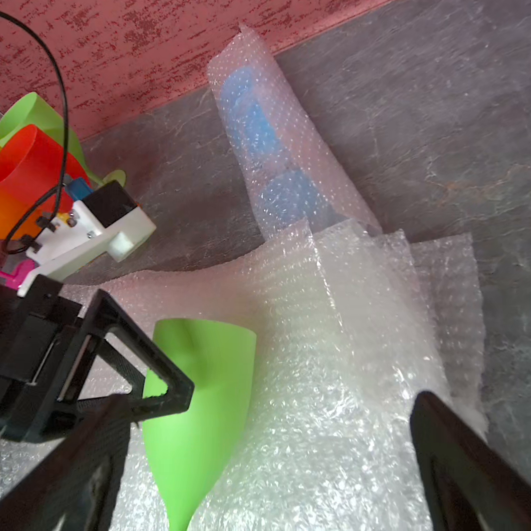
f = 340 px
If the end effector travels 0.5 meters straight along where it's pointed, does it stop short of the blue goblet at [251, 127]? Nope
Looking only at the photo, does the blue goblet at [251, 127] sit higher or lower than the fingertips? In the photo, the blue goblet at [251, 127] appears higher than the fingertips.
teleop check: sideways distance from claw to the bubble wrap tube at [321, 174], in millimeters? Close to 45 millimeters right.
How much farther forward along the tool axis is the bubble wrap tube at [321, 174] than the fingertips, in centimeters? The bubble wrap tube at [321, 174] is 21.0 centimeters ahead.
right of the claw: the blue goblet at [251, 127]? Nope
